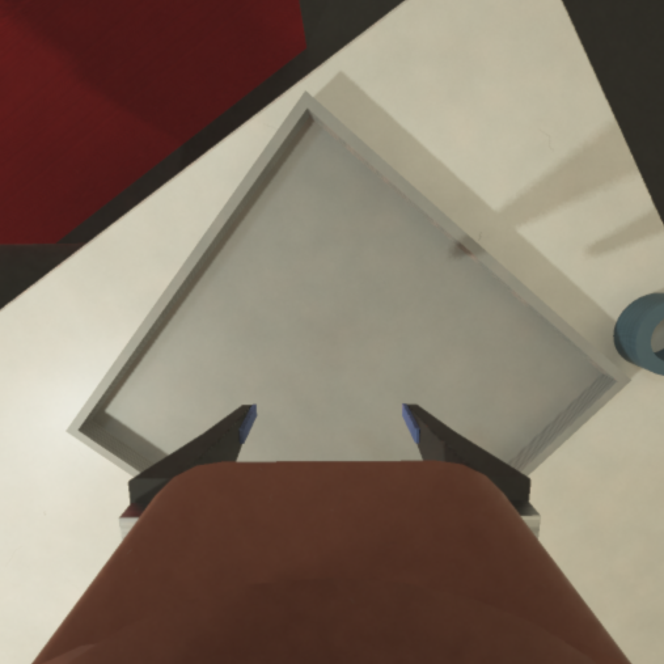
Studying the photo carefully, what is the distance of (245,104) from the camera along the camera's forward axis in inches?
36.05

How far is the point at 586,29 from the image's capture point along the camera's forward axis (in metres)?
0.866

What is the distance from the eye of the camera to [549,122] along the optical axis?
0.709ft

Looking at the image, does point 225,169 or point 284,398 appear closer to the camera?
point 225,169

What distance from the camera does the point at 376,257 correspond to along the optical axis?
0.234 metres

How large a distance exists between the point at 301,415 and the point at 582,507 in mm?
221

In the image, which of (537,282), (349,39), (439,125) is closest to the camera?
(439,125)

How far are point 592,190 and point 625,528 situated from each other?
0.250m

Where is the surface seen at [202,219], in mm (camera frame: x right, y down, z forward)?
(-82, -72, 232)

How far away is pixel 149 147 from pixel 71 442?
815mm

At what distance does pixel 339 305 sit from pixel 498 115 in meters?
0.146

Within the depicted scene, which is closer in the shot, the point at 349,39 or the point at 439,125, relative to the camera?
the point at 439,125

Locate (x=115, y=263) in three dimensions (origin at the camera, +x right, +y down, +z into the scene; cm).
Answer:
(-14.2, -4.5, 24.0)

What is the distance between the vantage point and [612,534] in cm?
28.5

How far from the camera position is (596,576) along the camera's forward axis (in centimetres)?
29.4

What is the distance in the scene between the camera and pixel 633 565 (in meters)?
0.291

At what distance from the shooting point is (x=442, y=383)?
254mm

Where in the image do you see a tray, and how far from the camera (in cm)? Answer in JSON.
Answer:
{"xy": [343, 326], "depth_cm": 24.5}
